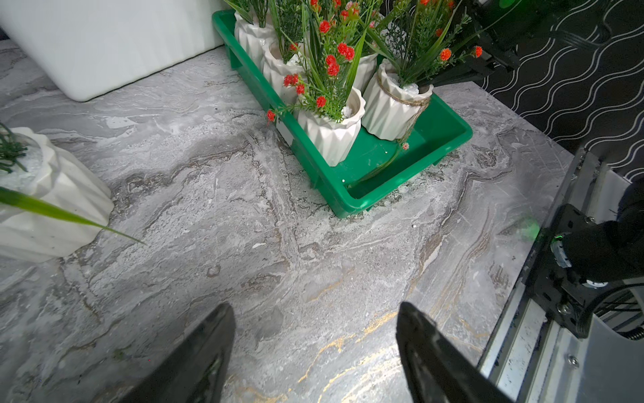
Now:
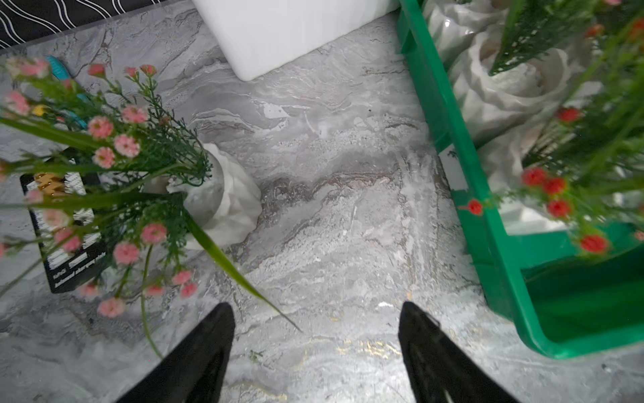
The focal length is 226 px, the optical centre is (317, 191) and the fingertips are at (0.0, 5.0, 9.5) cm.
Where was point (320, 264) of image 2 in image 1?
[189, 234]
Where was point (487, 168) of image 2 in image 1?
[296, 114]
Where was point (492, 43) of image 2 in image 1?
[276, 43]
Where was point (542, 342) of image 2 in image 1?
[352, 201]
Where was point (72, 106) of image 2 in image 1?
out of view
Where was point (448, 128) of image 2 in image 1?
[266, 97]
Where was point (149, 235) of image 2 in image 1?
out of view
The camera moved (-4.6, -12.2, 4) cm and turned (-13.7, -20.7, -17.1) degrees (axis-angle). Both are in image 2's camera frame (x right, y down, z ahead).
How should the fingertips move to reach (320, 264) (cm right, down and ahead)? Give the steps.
In image 1: (189, 234)
Lens distortion: small
Corrected for the turn = (189, 234) rotated by (13.7, 20.7, 17.1) degrees = (283, 154)
Parallax in y = 154 - 264 = -110 px
Pixels from centre = 154 - 191 = -37 px
Depth = (focal length * move down - pixels from centre * move ahead) / parallax = (226 * (-12.2) - (-37) * 4) / (-110) = (-2757.2 - (-148)) / (-110) = -2609.2 / (-110) = 23.7 cm
Right of the camera: about 0.2 cm
Down from the camera: about 7.2 cm
Offset = (right, down, depth) - fingertips = (0.2, 7.2, 23.7) - (0.0, 5.0, 9.5) = (0.2, 2.2, 14.2) cm
Between the fingers? no
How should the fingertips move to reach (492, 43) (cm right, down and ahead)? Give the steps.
In image 1: (276, 43)
Lens distortion: small, but non-square pixels can throw off triangulation
Depth by eye: about 20.6 cm
Right of the camera: about 16.0 cm
Down from the camera: about -12.6 cm
Offset = (right, down, depth) - fingertips = (16.0, -12.6, 20.6) - (0.0, 5.0, 9.5) = (16.0, -17.6, 11.1) cm
Between the fingers? no
